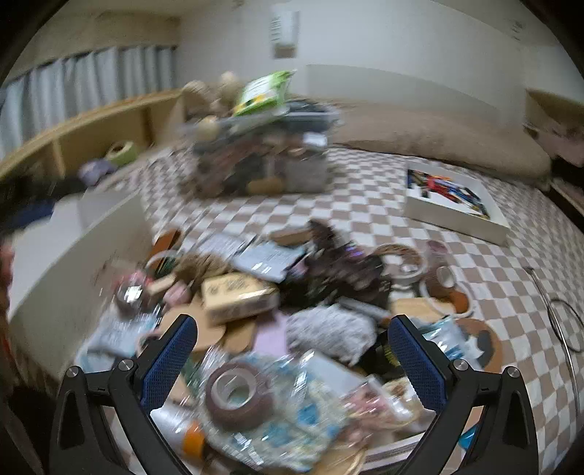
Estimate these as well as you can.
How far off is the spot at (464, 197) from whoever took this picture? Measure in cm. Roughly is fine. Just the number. 50
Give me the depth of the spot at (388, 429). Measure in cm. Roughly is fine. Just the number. 12
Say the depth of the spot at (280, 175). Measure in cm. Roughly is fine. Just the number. 51
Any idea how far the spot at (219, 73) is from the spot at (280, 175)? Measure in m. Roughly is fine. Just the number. 1.09
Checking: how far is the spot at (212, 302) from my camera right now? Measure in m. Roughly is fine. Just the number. 0.21
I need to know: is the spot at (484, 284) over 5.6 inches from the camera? Yep
